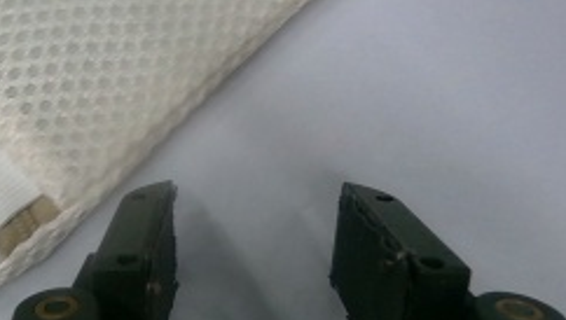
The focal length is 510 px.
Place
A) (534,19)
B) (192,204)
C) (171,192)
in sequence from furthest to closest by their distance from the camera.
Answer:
(534,19), (192,204), (171,192)

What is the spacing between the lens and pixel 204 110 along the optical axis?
0.410 feet

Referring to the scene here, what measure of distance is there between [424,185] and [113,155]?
0.074m

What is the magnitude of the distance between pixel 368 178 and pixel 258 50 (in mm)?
43

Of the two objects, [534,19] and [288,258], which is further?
[534,19]

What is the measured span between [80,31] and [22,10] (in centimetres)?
1.6

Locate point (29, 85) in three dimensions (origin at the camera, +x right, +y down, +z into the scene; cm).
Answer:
(-6.1, -1.8, 11.6)

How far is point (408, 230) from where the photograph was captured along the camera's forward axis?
0.269 feet

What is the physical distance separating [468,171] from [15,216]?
10.7cm

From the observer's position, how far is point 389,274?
0.077 meters

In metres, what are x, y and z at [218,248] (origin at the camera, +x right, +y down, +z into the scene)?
(-0.015, 0.020, 0.113)

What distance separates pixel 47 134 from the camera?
0.112 m

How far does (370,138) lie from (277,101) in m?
0.025

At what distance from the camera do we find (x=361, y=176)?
0.126 m

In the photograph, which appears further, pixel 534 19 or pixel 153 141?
pixel 534 19

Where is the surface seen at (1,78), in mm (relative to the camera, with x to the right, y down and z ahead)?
(-67, -20, 115)

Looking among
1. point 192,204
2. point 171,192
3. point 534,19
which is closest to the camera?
point 171,192

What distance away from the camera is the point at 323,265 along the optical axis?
11.6cm

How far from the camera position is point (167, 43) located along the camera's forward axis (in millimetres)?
127

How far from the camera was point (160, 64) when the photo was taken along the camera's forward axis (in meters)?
0.125

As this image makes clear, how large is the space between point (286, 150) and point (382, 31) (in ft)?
0.143

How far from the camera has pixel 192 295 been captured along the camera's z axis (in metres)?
0.108
